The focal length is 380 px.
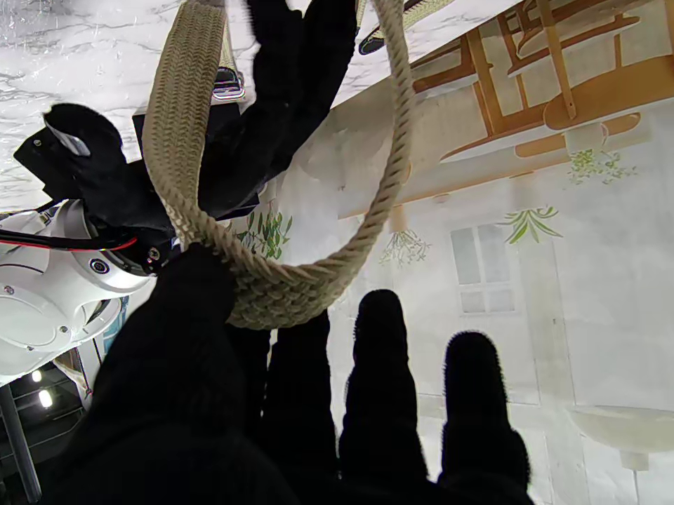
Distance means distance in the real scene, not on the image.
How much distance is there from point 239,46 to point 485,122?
430 millimetres

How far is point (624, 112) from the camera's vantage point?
56.7 cm

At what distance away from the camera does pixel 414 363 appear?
0.738 m

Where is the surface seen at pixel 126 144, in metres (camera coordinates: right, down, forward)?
(-0.343, -0.176, 0.596)

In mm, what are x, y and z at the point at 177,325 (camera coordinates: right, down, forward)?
(-27, 13, 62)

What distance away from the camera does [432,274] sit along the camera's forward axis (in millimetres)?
709

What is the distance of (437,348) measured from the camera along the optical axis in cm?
71.3

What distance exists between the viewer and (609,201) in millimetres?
576

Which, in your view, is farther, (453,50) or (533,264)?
(453,50)

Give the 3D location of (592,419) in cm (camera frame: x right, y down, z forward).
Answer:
(36.9, 24.4, 58.9)

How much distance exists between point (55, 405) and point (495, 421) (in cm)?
530.6

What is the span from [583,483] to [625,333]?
239 millimetres

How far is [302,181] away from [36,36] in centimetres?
63.5

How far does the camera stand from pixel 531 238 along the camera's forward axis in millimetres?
625

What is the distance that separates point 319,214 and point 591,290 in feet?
1.678

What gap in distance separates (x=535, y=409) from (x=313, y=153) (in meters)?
0.643

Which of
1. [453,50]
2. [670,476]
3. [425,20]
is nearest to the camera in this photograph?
[425,20]

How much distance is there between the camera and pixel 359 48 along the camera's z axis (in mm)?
471

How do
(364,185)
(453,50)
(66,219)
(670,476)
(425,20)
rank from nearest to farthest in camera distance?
(66,219), (425,20), (670,476), (453,50), (364,185)

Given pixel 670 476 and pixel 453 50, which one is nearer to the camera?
pixel 670 476

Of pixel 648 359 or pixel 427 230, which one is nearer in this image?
pixel 648 359

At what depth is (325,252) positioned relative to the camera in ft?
2.810

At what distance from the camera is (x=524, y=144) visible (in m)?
0.631
